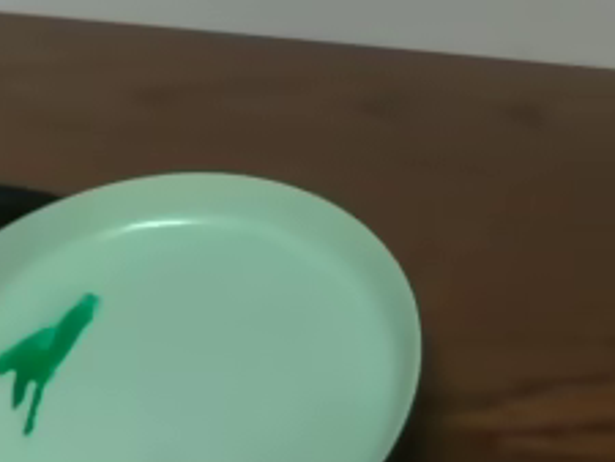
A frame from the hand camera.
### How far from the camera would you say the spot at 444,102 is? In meters, please. Round it. Leave out the unit.
0.54

### Give me the direct distance from the spot at 209,222 to the spot at 446,460. In meters, please. Round it. Leave out the unit.
0.13

### What's the distance from my viewpoint to the spot at 209,222? In meters, please. Round it. Leave out the unit.
0.36

### Depth reading at the spot at 537,323? In meters, please. Round it. Leave out the unit.
0.38

### From where this photo was taken, how far away is the spot at 425,427? In meters, please. Round it. Leave out the unit.
0.33

### What depth does the camera see the spot at 45,214 at? In meters, please. Round it. Leave out the unit.
0.35

